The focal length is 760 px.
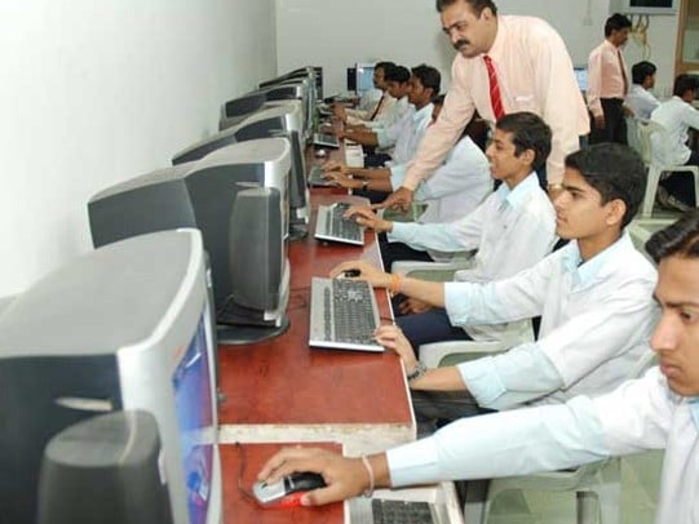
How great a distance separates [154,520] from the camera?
0.52 m

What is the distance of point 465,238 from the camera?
3090 mm

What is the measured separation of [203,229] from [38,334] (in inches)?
41.2

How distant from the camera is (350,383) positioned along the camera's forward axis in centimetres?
151

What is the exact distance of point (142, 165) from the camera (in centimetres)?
214

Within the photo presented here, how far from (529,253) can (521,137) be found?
1.32 feet

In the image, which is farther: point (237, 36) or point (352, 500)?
point (237, 36)

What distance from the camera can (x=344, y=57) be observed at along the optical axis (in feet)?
27.5

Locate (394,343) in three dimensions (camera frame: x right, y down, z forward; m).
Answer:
(0.10, 0.18, 1.65)

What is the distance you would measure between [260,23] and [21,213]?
5032mm

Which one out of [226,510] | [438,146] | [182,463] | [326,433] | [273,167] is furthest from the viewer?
[438,146]

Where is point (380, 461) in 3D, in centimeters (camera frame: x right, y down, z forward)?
(5, 32, 122)

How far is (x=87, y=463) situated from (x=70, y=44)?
129 centimetres

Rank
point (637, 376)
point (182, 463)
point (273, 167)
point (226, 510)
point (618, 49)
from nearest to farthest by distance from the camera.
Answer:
point (182, 463) < point (226, 510) < point (273, 167) < point (637, 376) < point (618, 49)

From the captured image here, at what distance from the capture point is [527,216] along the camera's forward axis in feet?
8.19

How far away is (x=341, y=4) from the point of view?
8.26 meters

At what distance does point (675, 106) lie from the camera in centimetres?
609

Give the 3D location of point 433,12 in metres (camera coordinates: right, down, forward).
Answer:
(0.89, -2.65, 8.17)

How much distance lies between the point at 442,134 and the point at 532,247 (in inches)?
49.5

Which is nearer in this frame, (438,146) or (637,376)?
(637,376)

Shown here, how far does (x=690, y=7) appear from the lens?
8801mm

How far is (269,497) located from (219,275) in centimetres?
67

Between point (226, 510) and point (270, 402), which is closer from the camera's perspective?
point (226, 510)
